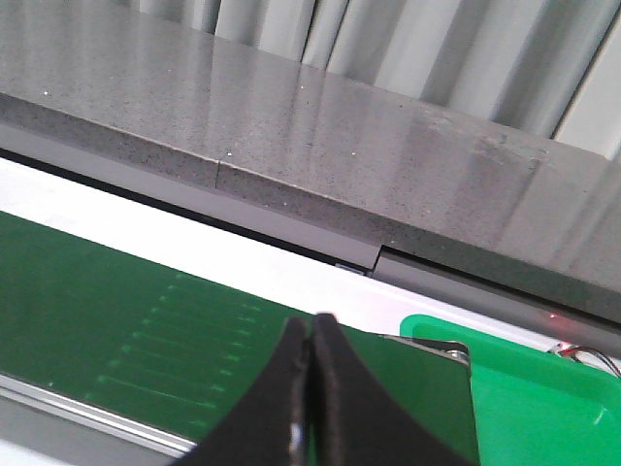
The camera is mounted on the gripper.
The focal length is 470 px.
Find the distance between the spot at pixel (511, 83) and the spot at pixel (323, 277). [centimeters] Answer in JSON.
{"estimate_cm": 68.8}
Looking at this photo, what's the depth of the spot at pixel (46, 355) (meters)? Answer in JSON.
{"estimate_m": 0.329}
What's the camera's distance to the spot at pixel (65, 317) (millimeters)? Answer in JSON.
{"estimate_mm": 360}
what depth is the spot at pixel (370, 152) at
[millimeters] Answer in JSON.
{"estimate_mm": 716}
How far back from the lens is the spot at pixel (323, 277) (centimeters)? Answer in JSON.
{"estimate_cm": 58.7}
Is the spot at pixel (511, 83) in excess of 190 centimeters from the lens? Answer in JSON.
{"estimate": false}
